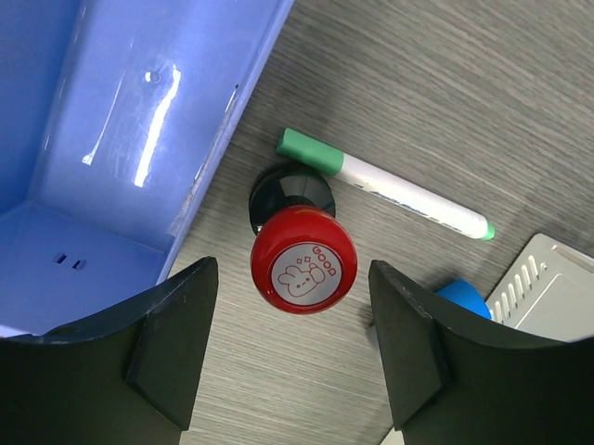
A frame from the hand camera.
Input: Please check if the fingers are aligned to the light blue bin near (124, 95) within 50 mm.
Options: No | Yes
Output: No
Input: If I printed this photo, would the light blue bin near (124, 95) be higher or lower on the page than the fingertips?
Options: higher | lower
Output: higher
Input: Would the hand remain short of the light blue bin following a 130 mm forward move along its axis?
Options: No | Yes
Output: No
